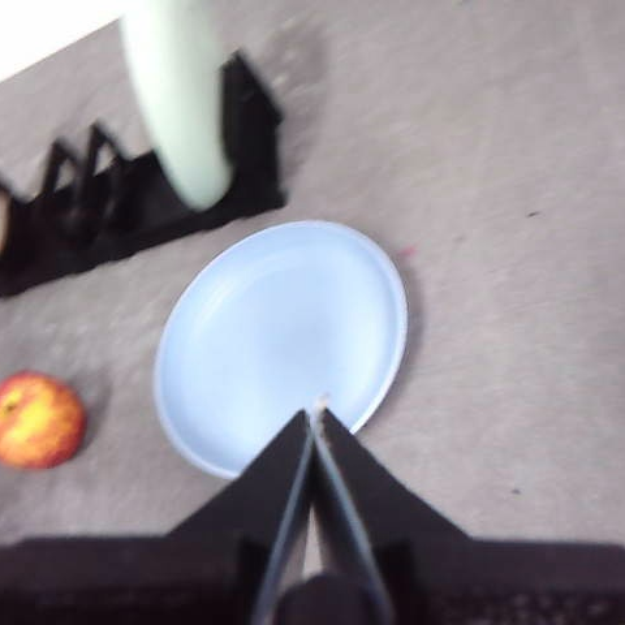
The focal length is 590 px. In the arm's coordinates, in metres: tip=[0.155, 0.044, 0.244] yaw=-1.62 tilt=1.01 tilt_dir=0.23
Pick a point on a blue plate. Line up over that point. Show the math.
Blue plate: pixel (293, 319)
Where the gripper would land: (486, 583)
Error right in the picture ≈ -0.115 m
Error up in the picture ≈ 0.190 m
Picture right, in the arm's axes = (cos(yaw), sin(yaw)) = (cos(-1.62), sin(-1.62)) = (-0.049, -0.999)
Picture up, in the arm's axes = (-sin(yaw), cos(yaw)) = (0.999, -0.049)
Move = error right × picture right + error up × picture up = -0.115 × (-0.049, -0.999) + 0.190 × (0.999, -0.049) = (0.195, 0.106) m
New position = tip + move = (0.155, 0.044) + (0.195, 0.106) = (0.350, 0.150) m
Distance to move = √(0.195² + 0.106²) = 0.222 m
Lined up before the move (within 0.02 m)? 0.222 ≥ 0.02, so no
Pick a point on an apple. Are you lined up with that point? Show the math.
Apple: pixel (33, 417)
Where the gripper would land: (486, 583)
Error right in the picture ≈ -0.301 m
Error up in the picture ≈ 0.119 m
Picture right, in the arm's axes = (cos(yaw), sin(yaw)) = (cos(-1.62), sin(-1.62)) = (-0.049, -0.999)
Picture up, in the arm's axes = (-sin(yaw), cos(yaw)) = (0.999, -0.049)
Move = error right × picture right + error up × picture up = -0.301 × (-0.049, -0.999) + 0.119 × (0.999, -0.049) = (0.134, 0.295) m
New position = tip + move = (0.155, 0.044) + (0.134, 0.295) = (0.289, 0.339) m
Distance to move = √(0.134² + 0.295²) = 0.324 m
Lined up (within 0.02 m)? 0.324 ≥ 0.02, so no
